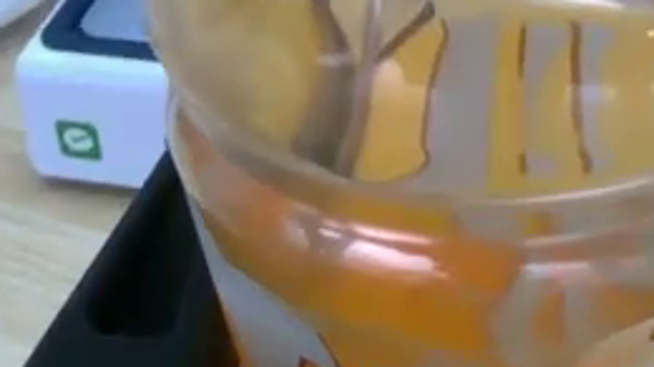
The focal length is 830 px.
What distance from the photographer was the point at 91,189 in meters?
0.388

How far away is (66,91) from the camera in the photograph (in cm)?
32.7

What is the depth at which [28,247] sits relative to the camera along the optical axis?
0.372m

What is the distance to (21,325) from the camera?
1.121 ft

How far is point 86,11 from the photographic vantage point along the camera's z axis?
0.346 metres

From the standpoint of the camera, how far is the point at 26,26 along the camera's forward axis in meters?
0.461

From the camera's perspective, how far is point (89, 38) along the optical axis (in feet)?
1.089

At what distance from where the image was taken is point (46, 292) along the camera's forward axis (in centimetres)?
35.4
